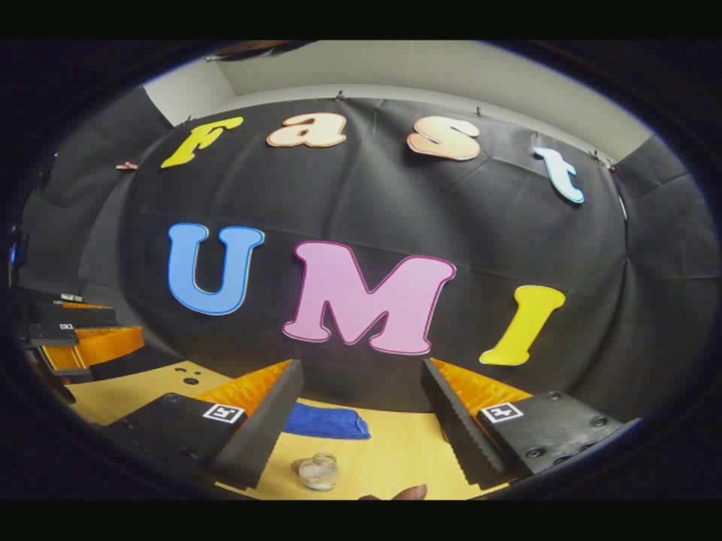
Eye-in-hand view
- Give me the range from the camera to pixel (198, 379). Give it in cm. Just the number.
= 58.1
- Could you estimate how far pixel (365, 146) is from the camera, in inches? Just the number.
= 20.7
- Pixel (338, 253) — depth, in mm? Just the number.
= 528
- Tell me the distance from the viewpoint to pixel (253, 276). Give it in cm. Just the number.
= 54.2
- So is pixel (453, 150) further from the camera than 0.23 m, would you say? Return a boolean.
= True
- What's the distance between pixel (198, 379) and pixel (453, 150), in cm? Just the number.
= 121.4
